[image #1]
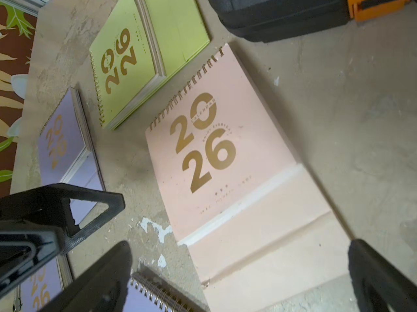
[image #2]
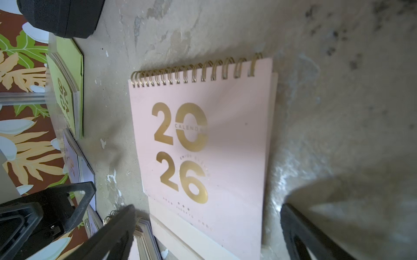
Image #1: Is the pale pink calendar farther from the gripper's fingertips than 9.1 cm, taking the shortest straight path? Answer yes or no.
Yes.

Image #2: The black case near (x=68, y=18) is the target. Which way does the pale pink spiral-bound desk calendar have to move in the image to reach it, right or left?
Left.

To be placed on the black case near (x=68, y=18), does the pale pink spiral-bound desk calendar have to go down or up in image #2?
Up.

